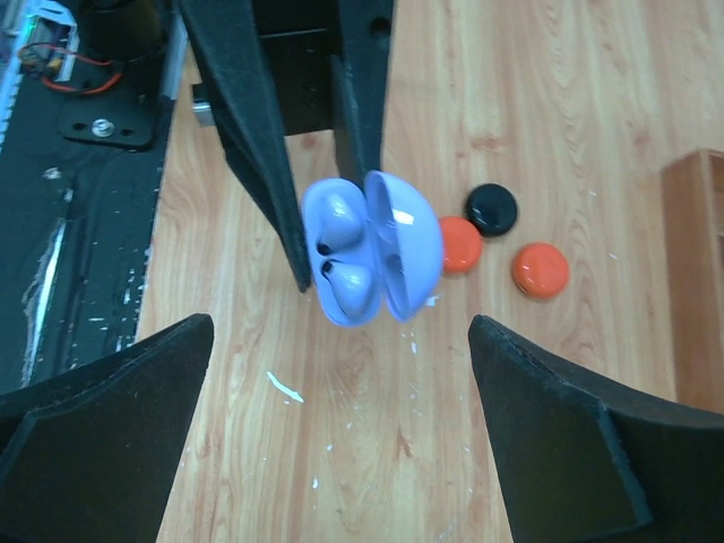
Compared with the spot at <721, 339>, is the case at <396, 243> closer to the camera?
=> yes
Compared with the spot at <689, 376>, is the spot at <140, 494> closer to the camera?
=> yes
Compared with the spot at <60, 402>, is the spot at <177, 332> closer to the camera?
=> no
Please compute the straight-line distance between the case at <396, 243> and the spot at <177, 332>. I need it in centimetres.
=> roughly 6.8cm
What is the depth value of the spot at <230, 309>? I need it in centimetres.
=> roughly 33.7cm
Compute the depth of the spot at <100, 37> in camera coordinates. I need it in centimetres.
=> roughly 33.0cm
If you measured straight from the spot at <60, 402> to the spot at <689, 376> with a ruler, what would you get? I need it in centimetres.
=> roughly 46.4cm
